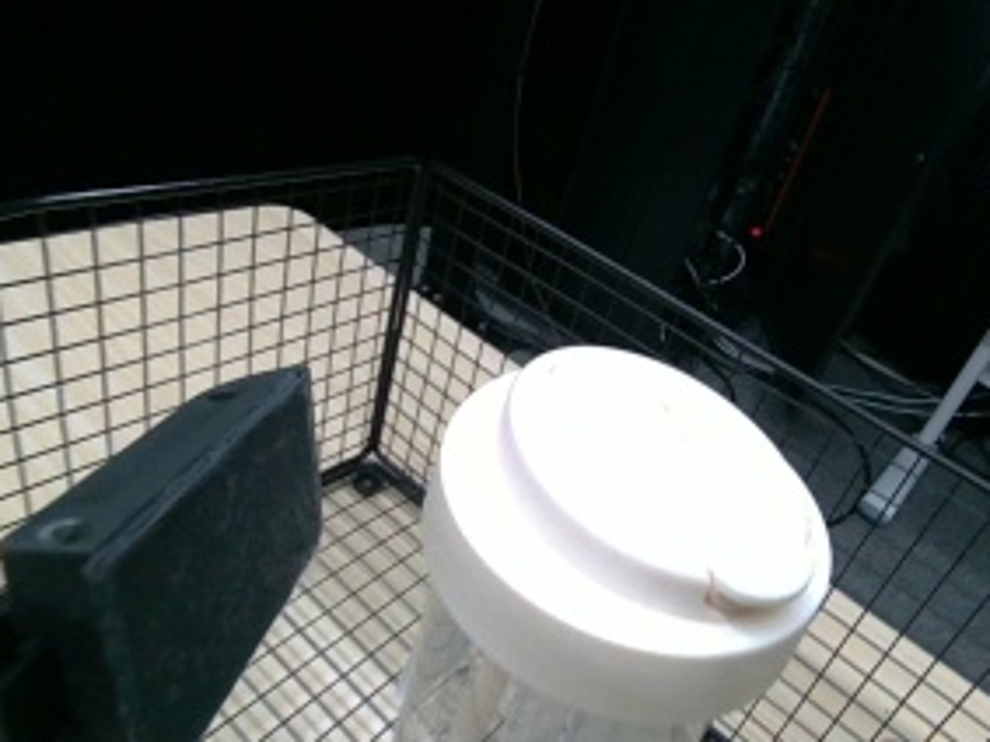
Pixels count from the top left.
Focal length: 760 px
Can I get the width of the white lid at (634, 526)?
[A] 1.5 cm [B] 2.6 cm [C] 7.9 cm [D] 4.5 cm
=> C
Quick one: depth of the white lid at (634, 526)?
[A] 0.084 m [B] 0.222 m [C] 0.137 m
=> C
